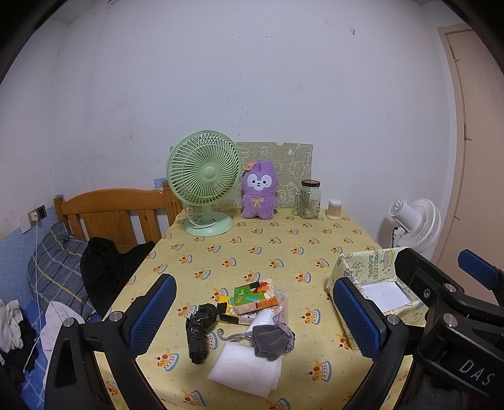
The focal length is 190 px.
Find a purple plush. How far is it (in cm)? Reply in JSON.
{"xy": [259, 194], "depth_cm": 70.8}
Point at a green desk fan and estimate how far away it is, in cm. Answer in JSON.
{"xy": [204, 186], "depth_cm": 51.4}
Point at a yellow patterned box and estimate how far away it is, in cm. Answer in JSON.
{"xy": [369, 271], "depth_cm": 34.3}
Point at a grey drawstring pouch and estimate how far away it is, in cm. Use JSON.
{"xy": [271, 341], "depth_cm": 22.1}
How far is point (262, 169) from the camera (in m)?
0.73
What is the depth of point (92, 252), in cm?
62.8
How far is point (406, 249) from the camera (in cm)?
9.0
